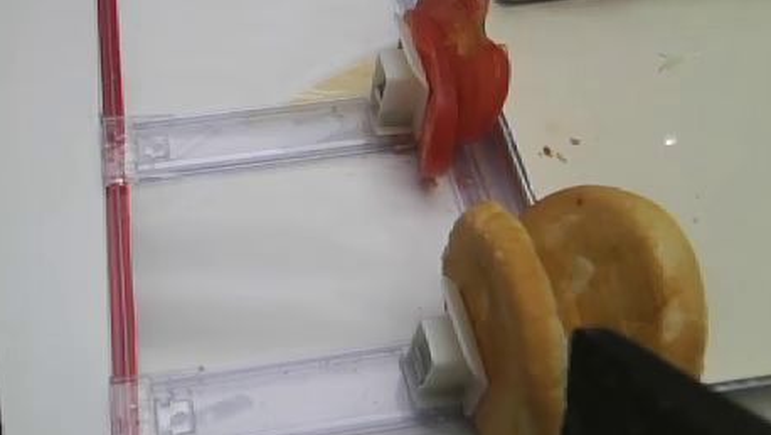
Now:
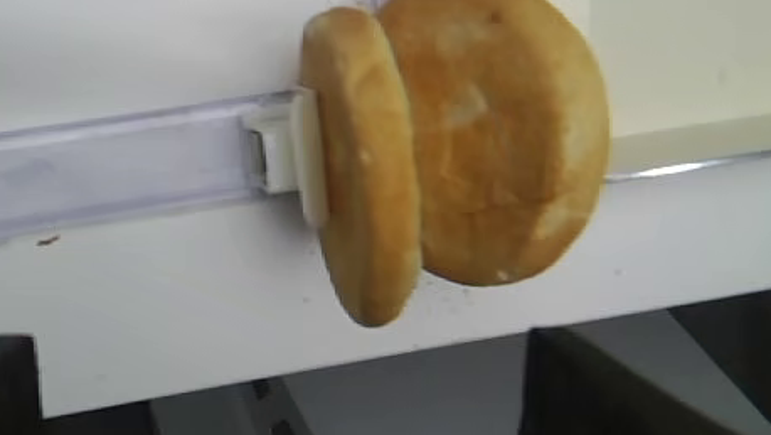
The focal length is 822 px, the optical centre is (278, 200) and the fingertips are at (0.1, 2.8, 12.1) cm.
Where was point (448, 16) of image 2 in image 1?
[548, 220]
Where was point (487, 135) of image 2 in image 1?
[601, 287]
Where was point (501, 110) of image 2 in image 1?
[604, 261]
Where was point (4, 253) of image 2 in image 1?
out of view
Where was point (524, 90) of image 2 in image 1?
[615, 236]
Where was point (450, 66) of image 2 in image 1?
[559, 252]
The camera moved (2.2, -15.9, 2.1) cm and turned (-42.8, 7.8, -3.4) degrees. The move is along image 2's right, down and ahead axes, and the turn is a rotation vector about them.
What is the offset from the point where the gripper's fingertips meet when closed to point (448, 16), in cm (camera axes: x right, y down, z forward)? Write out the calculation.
In image 1: (548, 220)
Lens distortion: small
Without the rotation = (548, 220) rotated by (42.8, -7.8, 3.4) degrees = (507, -489)
Shift in y = -489 − 16 = -505 px
Pixels from centre = -489 − 200 = -689 px
Depth = (focal length × move down − pixels from centre × move ahead) ÷ shift = (822 × (-15.9) − (-689) × 2.1) ÷ (-505) = (-13069.8 − (-1446.9)) ÷ (-505) = -11622.9 ÷ (-505) = 23.0 cm
Right of the camera = (x − centre x) × depth ÷ focal length = (448 − 278) × 23.0 ÷ 822 = 4.8 cm
Down from the camera = (y − centre y) × depth ÷ focal length = (16 − 200) × 23.0 ÷ 822 = -5.1 cm
Offset = (right, down, depth) − fingertips = (4.8, -5.1, 23.0) − (0.1, 2.8, 12.1) = (4.7, -7.9, 10.9) cm
Would the fingertips close on that exact spot? no
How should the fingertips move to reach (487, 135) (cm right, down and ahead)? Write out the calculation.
In image 1: (601, 287)
Lens distortion: small
Without the rotation = (601, 287) rotated by (42.8, -7.8, 3.4) degrees = (544, -379)
Shift in y = -379 − 135 = -514 px
Pixels from centre = -379 − 200 = -579 px
Depth = (focal length × move down − pixels from centre × move ahead) ÷ shift = (822 × (-15.9) − (-579) × 2.1) ÷ (-514) = (-13069.8 − (-1215.9)) ÷ (-514) = -11853.9 ÷ (-514) = 23.1 cm
Right of the camera = (x − centre x) × depth ÷ focal length = (487 − 278) × 23.1 ÷ 822 = 5.9 cm
Down from the camera = (y − centre y) × depth ÷ focal length = (135 − 200) × 23.1 ÷ 822 = -1.8 cm
Offset = (right, down, depth) − fingertips = (5.9, -1.8, 23.1) − (0.1, 2.8, 12.1) = (5.8, -4.6, 11.0) cm
Would the fingertips close on that exact spot? no
